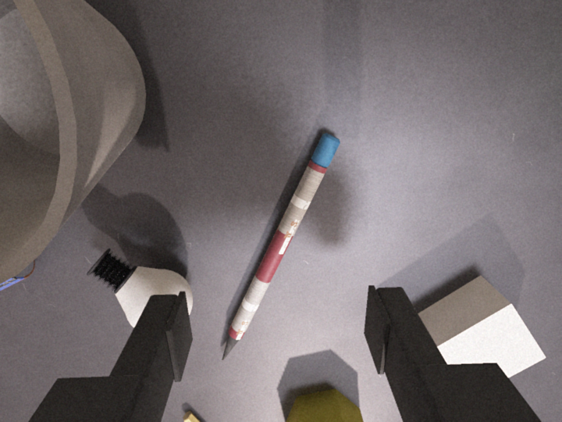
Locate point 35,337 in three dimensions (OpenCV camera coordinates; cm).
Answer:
(-12.3, 6.4, 17.2)

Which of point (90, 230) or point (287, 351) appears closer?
point (90, 230)

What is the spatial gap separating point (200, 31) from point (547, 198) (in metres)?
0.164

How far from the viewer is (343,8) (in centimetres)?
12.5

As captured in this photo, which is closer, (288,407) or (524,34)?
(524,34)

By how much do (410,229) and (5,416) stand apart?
0.240 metres

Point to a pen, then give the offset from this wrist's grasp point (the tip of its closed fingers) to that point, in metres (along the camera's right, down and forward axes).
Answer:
[282,237], offset (0.002, -0.025, 0.026)

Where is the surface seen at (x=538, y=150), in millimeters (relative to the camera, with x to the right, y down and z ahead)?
(110, -26, 147)

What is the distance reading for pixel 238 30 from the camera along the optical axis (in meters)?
0.126

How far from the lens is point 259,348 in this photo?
180 millimetres

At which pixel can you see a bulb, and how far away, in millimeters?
(137, 284), 140 millimeters

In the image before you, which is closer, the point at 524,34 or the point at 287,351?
the point at 524,34

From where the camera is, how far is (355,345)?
0.182 meters

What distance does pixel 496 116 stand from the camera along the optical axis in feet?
0.462

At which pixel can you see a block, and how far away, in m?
(481, 329), 0.152 m

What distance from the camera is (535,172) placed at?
0.150 metres

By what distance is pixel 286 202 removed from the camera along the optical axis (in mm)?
151

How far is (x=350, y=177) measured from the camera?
14.8 centimetres

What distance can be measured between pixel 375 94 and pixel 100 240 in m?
0.134

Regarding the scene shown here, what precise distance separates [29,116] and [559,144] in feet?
0.703
